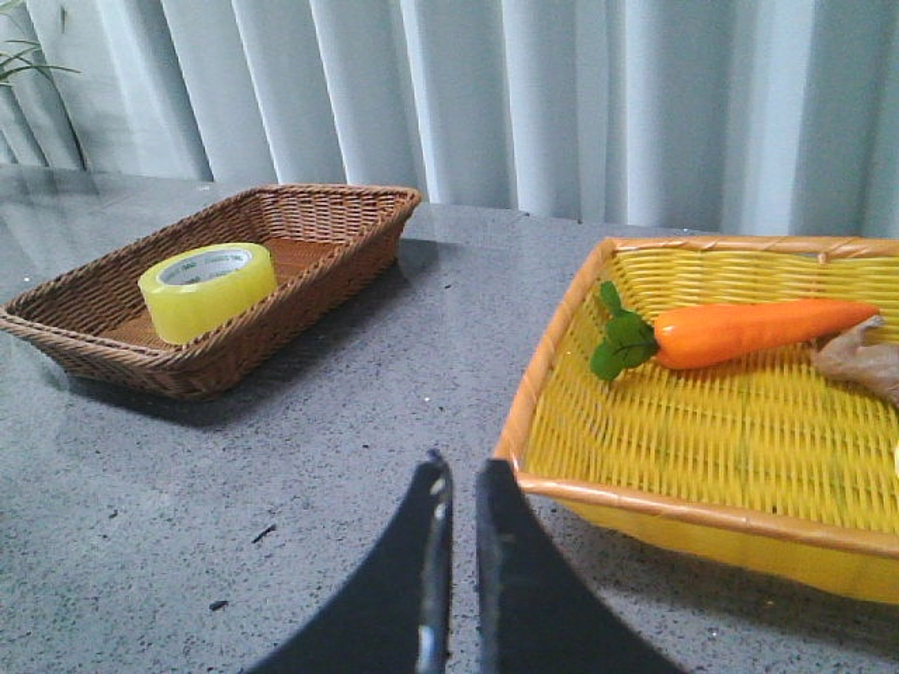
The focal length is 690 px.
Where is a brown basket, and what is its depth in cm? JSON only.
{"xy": [329, 235], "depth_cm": 75.4}
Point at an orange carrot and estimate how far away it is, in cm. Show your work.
Position in the image: (700, 336)
Opposite edges: (656, 341), (866, 317)
Span in pixels = √((866 - 656)² + (341 - 317)²) = 211 px
Real span ≈ 13.3 cm
Distance from the camera = focal length · real span / span in pixels = 690 · 13.3 / 211 = 43.5 cm
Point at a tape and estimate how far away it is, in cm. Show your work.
Position in the image: (191, 291)
Opposite edges: (150, 313), (268, 254)
Span in pixels = √((268 - 150)² + (313 - 254)²) = 132 px
Real span ≈ 10.8 cm
Distance from the camera = focal length · real span / span in pixels = 690 · 10.8 / 132 = 56.5 cm
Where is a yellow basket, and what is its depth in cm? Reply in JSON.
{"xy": [750, 462], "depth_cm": 38.2}
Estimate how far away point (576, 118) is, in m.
0.757
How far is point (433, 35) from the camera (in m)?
0.777
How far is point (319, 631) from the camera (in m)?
0.069
